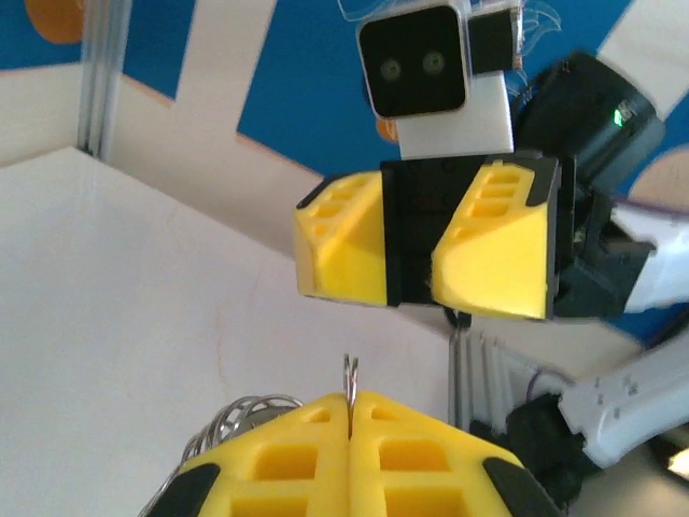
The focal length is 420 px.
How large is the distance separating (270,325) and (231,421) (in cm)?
15.5

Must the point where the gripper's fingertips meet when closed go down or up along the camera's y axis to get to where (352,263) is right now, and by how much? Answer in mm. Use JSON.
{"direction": "up", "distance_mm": 33}

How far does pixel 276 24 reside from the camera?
0.60 m

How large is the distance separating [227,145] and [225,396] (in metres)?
0.42

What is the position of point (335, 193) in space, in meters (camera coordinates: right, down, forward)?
(-0.004, -0.025, 0.168)

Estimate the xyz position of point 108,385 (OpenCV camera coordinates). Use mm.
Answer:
(-231, 124, 409)

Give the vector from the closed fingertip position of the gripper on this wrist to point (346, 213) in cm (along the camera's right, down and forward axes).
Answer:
(-0.1, -5.0, 5.7)

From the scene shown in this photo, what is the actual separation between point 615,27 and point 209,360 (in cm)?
63.8

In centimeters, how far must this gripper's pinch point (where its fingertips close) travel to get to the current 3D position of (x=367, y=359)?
50.9

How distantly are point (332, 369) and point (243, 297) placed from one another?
0.16 metres

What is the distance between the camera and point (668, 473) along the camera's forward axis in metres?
0.67

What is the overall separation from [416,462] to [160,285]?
1.726ft

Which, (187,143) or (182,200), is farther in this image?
(182,200)

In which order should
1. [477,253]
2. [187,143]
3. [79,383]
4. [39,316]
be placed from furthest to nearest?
[187,143] > [39,316] > [79,383] > [477,253]

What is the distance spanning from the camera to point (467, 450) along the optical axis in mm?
66

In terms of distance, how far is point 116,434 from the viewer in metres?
0.38

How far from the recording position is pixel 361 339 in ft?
2.03

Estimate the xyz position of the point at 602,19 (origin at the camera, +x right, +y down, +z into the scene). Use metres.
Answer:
(0.321, -0.297, 0.523)

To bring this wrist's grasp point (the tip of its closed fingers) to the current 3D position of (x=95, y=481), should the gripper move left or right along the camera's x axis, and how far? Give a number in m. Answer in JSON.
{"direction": "left", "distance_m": 0.206}

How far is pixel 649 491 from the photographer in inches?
24.35

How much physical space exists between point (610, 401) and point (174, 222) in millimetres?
602

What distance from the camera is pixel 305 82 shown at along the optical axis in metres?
0.63

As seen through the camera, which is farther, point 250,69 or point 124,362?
point 250,69

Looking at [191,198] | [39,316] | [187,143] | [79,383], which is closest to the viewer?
[79,383]

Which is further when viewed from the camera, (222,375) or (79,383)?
(222,375)

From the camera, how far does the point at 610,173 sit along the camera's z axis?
24.1 cm

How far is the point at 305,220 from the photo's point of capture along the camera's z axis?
0.495 ft
